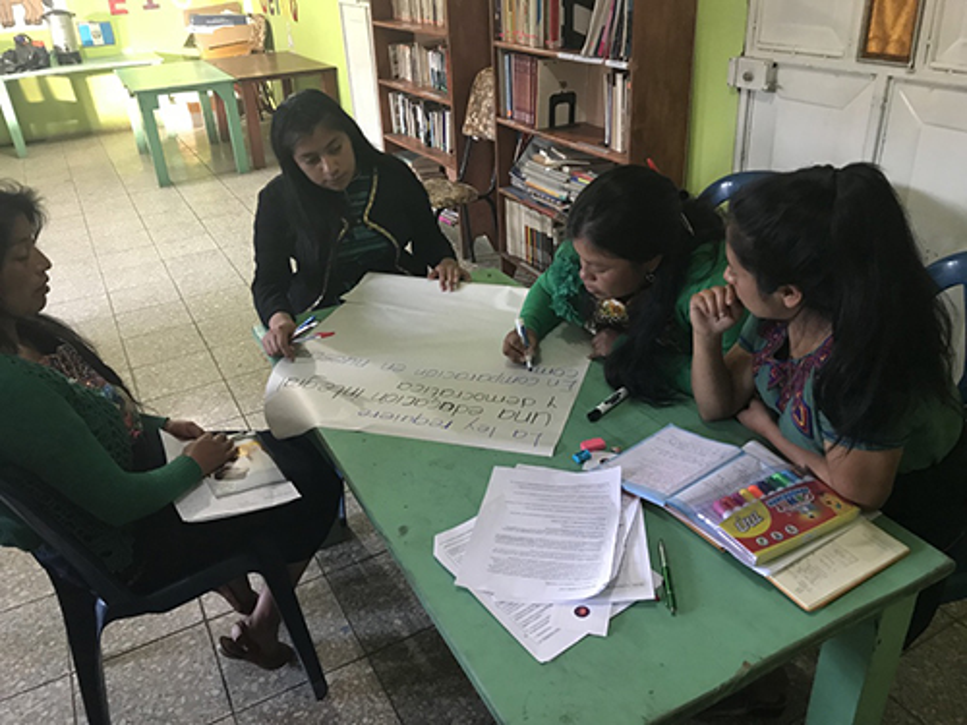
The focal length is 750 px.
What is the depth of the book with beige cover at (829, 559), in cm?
91.5
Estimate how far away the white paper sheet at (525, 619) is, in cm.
86.8
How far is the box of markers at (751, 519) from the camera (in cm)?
97.8
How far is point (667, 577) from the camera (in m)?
0.918
